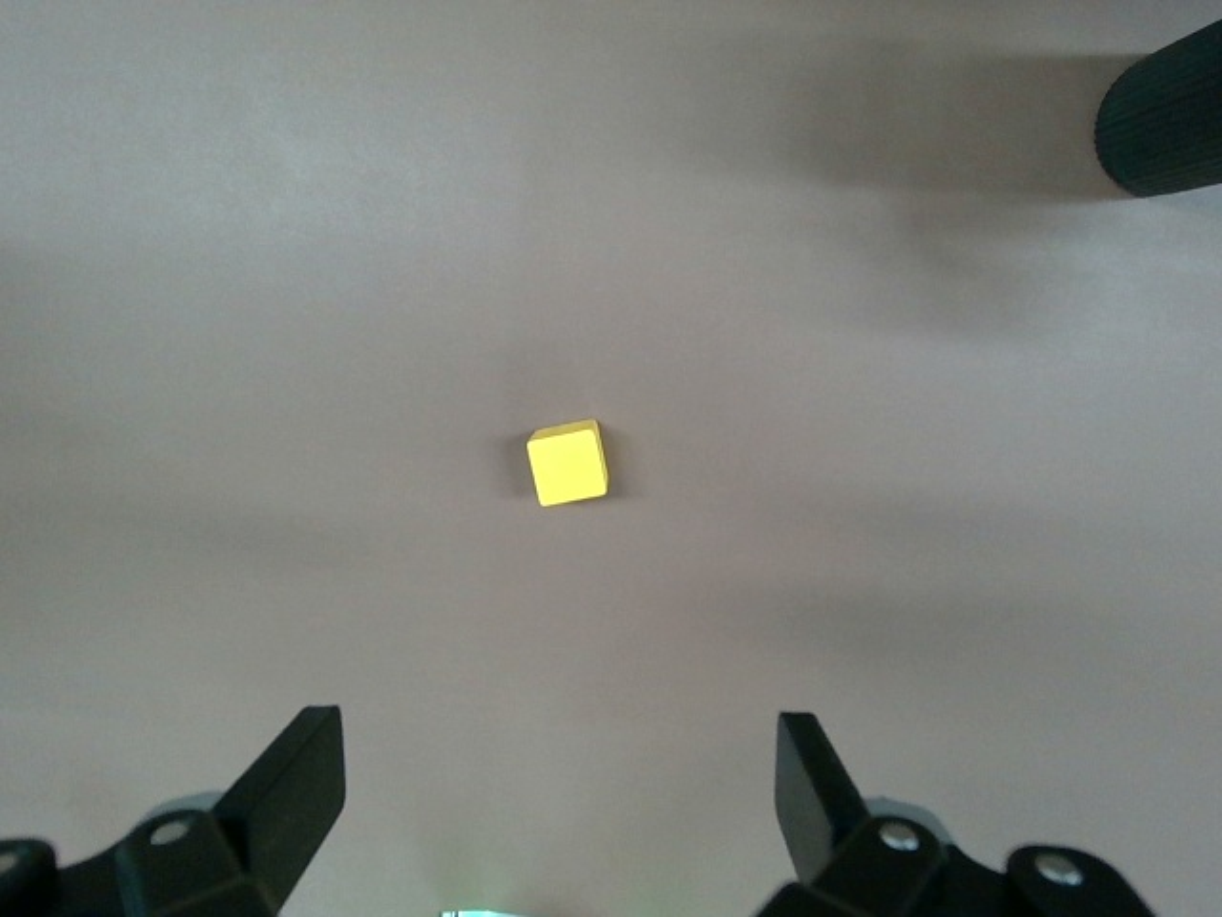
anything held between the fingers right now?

No, nothing is held.

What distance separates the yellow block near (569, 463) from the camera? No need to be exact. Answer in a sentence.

It's about 53 cm away.

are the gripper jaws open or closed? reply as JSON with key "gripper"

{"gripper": "open"}

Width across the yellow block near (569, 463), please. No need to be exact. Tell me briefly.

About 5 cm across.

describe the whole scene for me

A wrist-style view looks down on a plain grey-brown surface with a small yellow cube near the middle. Two black gripper fingers come in from the bottom corners, and a dark, ribbed rounded object pokes in at the top right. Soft shadows fall across the surface.

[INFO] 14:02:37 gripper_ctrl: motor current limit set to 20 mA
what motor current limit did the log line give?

The motor current limit was set to 20 mA.

